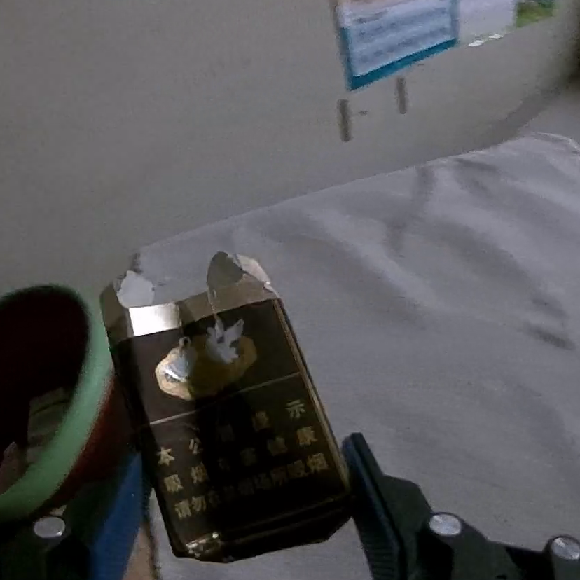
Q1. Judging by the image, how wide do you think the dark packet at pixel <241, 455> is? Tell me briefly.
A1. It measures about 0.046 metres.

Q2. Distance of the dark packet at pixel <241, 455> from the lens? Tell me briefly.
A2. I'd estimate 0.103 metres.

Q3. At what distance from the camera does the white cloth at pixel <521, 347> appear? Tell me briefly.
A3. Its depth is about 0.269 metres.

